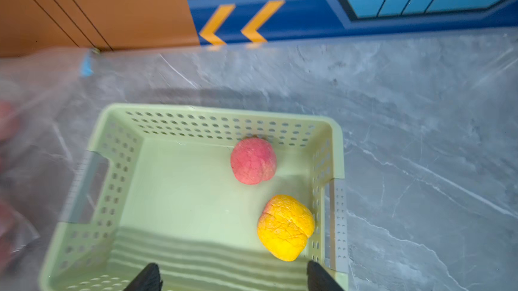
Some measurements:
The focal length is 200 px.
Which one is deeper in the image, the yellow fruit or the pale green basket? The pale green basket is farther.
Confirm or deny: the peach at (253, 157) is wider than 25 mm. Yes.
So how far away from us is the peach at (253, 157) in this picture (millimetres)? That's 244 mm.
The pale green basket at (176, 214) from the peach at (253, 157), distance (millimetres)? 138 mm
